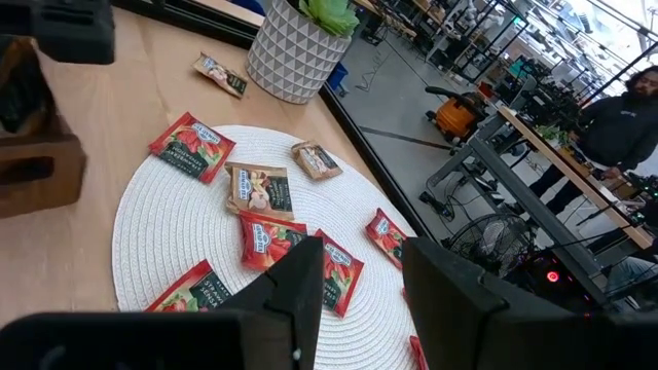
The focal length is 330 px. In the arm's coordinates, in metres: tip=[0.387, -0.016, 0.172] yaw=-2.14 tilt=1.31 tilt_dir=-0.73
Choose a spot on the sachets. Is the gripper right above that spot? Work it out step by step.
Sachets: at (265, 238)
Where the gripper would land: below the image
Offset right in the image ≈ 0.013 m
Offset up in the image ≈ 0.141 m
Image right, in the arm's axes = (cos(yaw), sin(yaw)) = (cos(-2.14), sin(-2.14)) = (-0.539, -0.842)
Image up, in the arm's axes = (-sin(yaw), cos(yaw)) = (0.842, -0.539)
Move = offset right · image right + offset up · image up = 0.013 · (-0.539, -0.842) + 0.141 · (0.842, -0.539) = (0.112, -0.087) m
New position = tip + move = (0.387, -0.016) + (0.112, -0.087) = (0.499, -0.103) m
Distance to move = √(0.112² + (-0.087)²) = 0.142 m
Lined up (within 0.02 m)? 0.142 ≥ 0.02, so no
